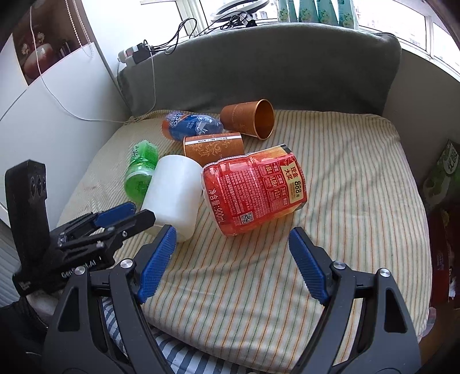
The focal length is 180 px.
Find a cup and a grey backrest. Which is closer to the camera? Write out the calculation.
Cup: pixel (253, 118), depth ≈ 26.5 cm
Grey backrest: pixel (310, 66), depth ≈ 29.4 cm
Comparison: 26.5 < 29.4
Answer: cup
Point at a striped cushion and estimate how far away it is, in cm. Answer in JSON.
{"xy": [235, 299], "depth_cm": 15.9}
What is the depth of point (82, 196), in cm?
35.7
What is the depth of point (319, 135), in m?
0.28
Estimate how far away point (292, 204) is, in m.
0.17
